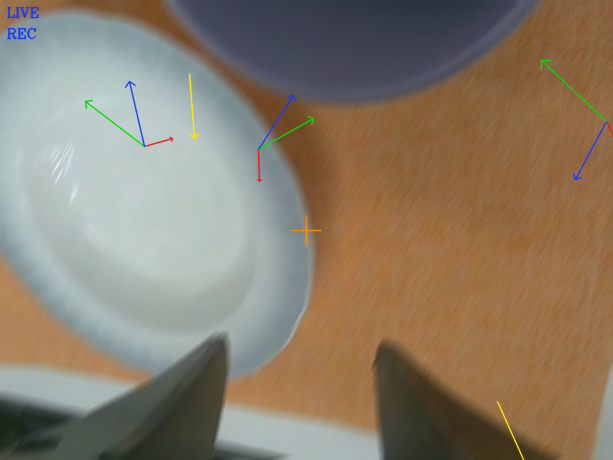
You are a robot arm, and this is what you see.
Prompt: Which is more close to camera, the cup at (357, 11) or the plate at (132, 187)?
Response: The cup.

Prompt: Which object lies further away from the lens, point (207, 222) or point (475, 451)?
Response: Point (207, 222).

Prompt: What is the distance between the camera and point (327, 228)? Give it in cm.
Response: 26.9 centimeters.

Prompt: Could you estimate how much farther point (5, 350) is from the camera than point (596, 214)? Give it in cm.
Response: 18.9 centimeters.

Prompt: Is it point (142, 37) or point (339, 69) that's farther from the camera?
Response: Point (142, 37).

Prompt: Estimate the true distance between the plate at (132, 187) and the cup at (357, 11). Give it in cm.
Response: 19.7 centimeters.

